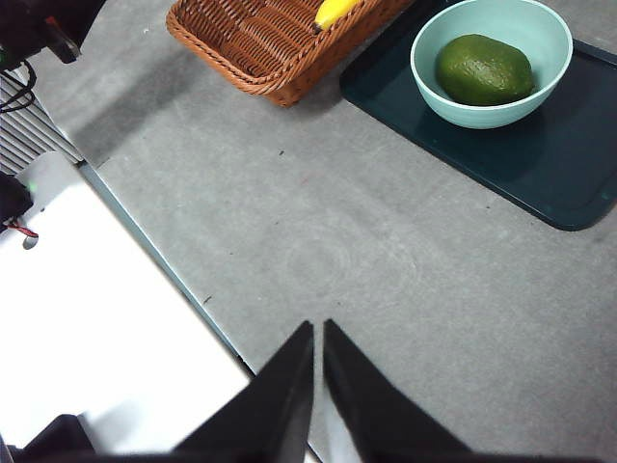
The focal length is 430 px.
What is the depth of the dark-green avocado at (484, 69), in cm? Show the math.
Actual size ~ 7.3 cm
Edge pixels: (436, 69), (530, 69)
Apparent size = 530 - 436 = 94 px
Depth = focal length * actual size / apparent size = 430 * 7.3 / 94 = 33.4 cm
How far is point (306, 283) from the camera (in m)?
0.365
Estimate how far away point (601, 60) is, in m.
0.379
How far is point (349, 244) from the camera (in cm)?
37.0
